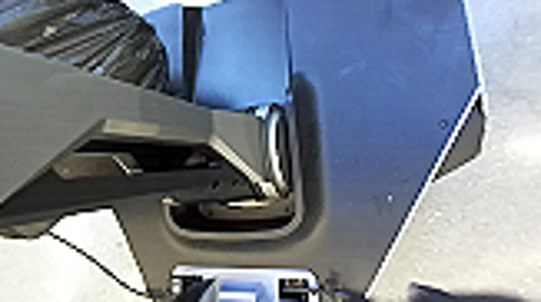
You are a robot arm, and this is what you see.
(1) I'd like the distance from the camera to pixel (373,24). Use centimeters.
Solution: 39.6 centimeters.
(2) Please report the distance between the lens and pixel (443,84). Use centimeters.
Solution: 35.6 centimeters.
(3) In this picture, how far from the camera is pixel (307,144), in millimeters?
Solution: 387 millimeters.
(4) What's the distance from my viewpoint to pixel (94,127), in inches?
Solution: 6.5 inches.
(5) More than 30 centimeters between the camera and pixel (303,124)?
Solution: Yep.
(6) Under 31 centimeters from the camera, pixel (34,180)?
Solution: Yep.
